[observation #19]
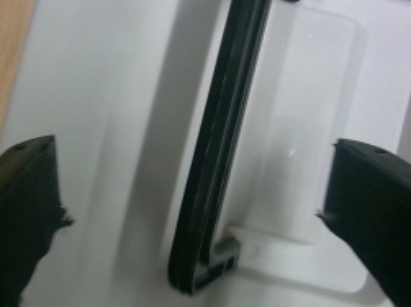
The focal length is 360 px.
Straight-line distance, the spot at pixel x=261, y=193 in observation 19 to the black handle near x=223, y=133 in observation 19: 4.8 cm.
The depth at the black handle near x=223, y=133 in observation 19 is 8.3 cm.
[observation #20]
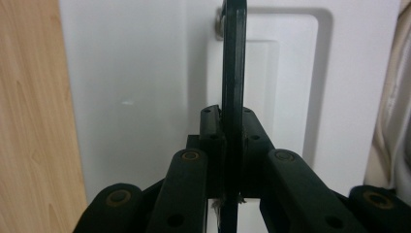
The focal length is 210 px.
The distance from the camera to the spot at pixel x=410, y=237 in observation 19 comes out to 7.6 cm.
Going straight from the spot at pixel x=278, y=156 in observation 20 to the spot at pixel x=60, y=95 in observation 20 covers 28.4 cm.
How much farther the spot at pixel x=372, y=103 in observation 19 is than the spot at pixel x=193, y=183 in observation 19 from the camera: 5.1 cm.
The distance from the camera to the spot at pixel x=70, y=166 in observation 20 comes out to 28.8 cm.
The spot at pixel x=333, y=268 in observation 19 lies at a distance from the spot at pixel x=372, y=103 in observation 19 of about 6.0 cm.
